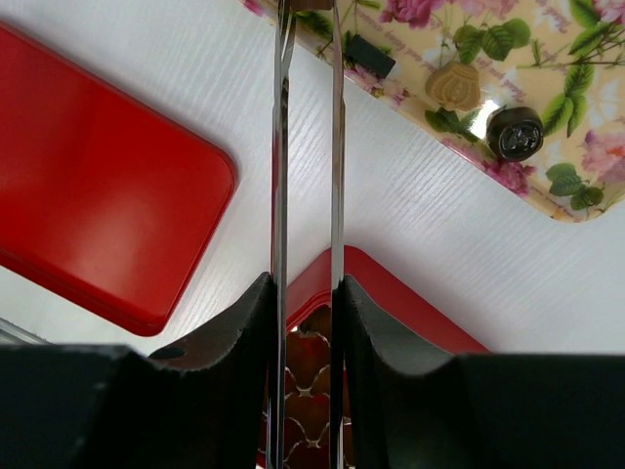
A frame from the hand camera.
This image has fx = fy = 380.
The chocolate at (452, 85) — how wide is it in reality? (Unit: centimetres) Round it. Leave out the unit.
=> 3
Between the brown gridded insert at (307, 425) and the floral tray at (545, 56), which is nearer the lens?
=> floral tray
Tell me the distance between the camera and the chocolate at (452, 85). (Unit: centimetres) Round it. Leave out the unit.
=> 19
